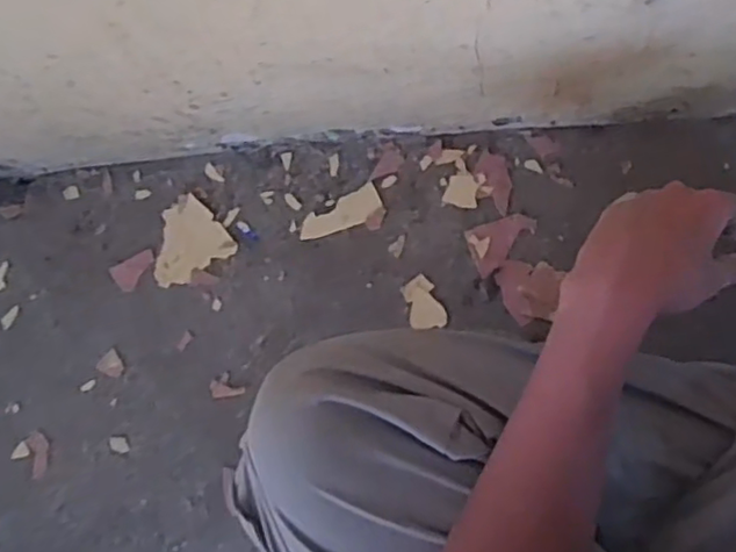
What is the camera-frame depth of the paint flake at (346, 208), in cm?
73.5
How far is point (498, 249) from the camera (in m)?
0.71
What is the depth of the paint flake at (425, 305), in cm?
70.2
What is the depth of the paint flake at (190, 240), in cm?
74.5
